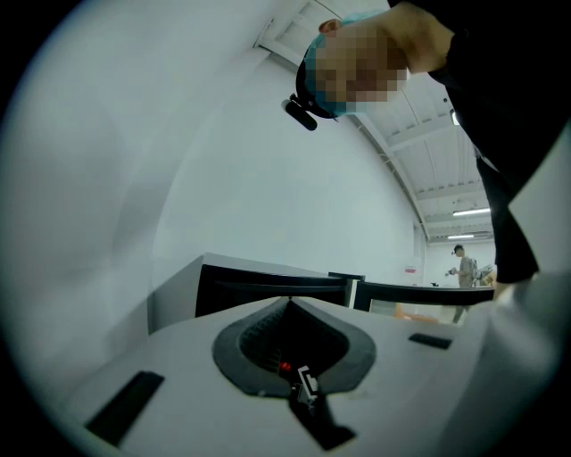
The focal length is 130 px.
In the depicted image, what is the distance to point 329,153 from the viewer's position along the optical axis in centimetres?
95.9

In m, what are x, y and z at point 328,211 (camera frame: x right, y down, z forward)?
(0.284, -0.106, 0.880)

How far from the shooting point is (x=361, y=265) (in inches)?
43.75

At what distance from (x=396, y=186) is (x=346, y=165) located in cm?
188.0

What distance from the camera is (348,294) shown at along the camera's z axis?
12.53 inches

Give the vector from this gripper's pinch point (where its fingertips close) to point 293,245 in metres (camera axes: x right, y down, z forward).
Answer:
(0.030, 0.042, 0.584)

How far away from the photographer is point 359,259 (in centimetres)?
108.9

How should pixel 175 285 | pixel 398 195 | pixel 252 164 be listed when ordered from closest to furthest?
1. pixel 175 285
2. pixel 252 164
3. pixel 398 195

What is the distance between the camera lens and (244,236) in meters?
0.547

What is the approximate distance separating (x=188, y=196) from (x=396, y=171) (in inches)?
122.55

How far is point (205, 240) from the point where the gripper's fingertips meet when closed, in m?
0.460

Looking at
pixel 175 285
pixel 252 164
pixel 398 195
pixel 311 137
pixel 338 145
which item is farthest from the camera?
pixel 398 195

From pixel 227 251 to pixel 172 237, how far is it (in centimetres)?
20.5

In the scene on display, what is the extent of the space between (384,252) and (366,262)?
1.835 feet

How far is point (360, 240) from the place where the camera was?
1122 millimetres

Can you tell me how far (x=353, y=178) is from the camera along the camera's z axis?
113.7cm

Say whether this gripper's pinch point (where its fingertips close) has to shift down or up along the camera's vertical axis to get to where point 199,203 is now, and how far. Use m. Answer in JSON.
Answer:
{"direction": "up", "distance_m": 0.146}

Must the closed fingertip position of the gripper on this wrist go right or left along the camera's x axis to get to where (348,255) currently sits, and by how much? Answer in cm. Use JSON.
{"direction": "right", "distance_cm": 47.4}

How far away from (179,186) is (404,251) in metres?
3.017

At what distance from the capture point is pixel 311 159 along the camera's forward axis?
2.732ft

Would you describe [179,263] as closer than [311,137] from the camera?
Yes

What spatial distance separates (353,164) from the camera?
3.872 feet

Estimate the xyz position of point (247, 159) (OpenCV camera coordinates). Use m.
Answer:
(-0.182, -0.319, 0.575)

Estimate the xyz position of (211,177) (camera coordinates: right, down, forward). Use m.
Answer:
(-0.297, -0.202, 0.478)

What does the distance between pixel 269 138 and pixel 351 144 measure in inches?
40.74

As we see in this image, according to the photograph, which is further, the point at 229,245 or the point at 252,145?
the point at 252,145

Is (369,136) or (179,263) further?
(369,136)
